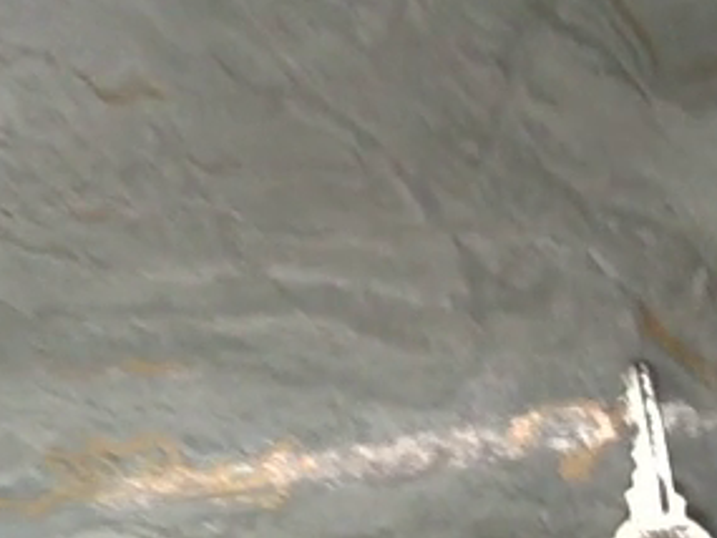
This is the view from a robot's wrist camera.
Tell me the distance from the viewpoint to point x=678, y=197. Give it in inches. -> Estimated at 5.6 inches.
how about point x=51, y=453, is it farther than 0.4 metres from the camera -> no
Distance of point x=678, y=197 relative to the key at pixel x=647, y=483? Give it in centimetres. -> About 4.5 centimetres apart.
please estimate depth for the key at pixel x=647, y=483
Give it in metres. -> 0.152 metres, roughly.
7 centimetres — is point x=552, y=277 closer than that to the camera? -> no
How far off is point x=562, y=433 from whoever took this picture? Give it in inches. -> Maybe 6.1 inches.
